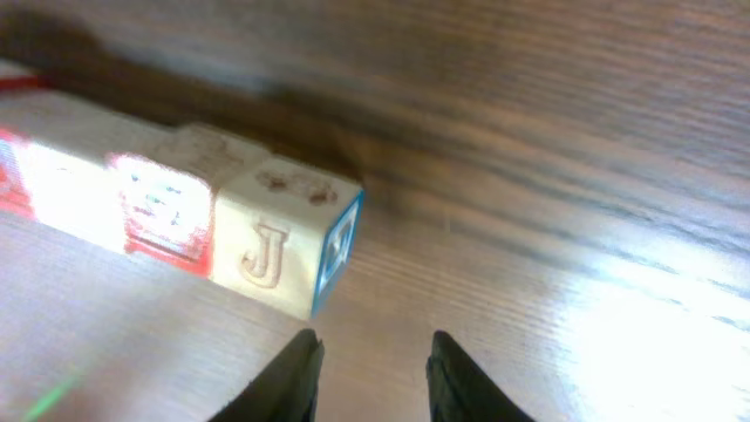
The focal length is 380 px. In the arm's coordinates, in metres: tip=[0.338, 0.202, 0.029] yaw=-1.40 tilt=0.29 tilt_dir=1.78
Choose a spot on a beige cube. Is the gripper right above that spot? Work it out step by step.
Beige cube: pixel (287, 205)
Going straight down, the gripper lands at: (401, 275)
Gap right in the image ≈ -0.024 m
Gap up in the image ≈ 0.033 m
Image right, in the arm's axes = (cos(yaw), sin(yaw)) = (cos(-1.40), sin(-1.40)) = (0.170, -0.985)
Image up, in the arm's axes = (-sin(yaw), cos(yaw)) = (0.985, 0.170)
Move = gap right * image right + gap up * image up = -0.024 * (0.170, -0.985) + 0.033 * (0.985, 0.170) = (0.028, 0.029) m
Goal = tip + move = (0.338, 0.202) + (0.028, 0.029) = (0.366, 0.231) m
Length of the move = sqrt(0.028^2 + 0.029^2) = 0.040 m
Lined up (within 0.02 m)? 0.040 >= 0.02, so no
